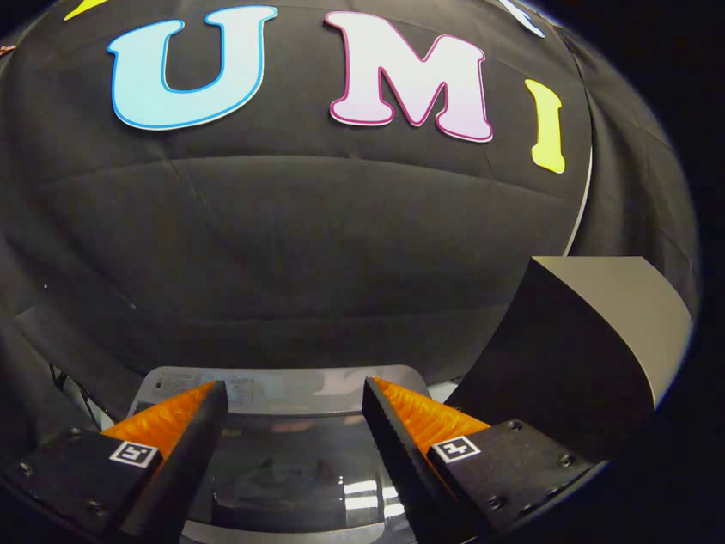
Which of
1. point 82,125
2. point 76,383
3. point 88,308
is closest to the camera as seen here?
point 82,125

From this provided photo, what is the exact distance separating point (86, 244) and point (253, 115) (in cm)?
44.3

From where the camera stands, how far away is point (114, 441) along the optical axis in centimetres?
4.8

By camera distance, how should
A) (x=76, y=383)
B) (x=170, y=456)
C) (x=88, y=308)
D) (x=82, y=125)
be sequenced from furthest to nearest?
(x=76, y=383) → (x=88, y=308) → (x=82, y=125) → (x=170, y=456)

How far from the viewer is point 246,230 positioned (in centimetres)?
45.5

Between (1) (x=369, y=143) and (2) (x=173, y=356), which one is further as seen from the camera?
(2) (x=173, y=356)

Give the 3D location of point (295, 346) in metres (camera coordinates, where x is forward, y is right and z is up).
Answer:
(0.640, -0.156, -0.207)

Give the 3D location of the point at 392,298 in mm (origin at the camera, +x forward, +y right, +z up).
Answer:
(633, 69, -68)

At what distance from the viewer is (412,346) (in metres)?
0.76

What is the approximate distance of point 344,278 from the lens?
56.6 cm

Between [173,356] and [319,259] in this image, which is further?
[173,356]

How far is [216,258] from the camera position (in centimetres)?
46.5

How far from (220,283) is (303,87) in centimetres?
44.5

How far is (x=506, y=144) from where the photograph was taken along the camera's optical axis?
529 millimetres

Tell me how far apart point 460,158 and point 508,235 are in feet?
0.86

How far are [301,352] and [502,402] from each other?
52.4cm

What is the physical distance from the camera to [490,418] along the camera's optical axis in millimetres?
244

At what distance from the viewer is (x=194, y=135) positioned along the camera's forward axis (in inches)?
13.48

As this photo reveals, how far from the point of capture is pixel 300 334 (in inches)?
24.50

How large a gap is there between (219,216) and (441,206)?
42.7 cm

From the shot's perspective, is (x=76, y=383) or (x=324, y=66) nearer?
(x=324, y=66)

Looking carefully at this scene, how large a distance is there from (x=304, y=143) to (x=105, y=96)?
40.0 centimetres

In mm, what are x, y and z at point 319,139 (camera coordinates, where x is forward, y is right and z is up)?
(416, -60, 252)
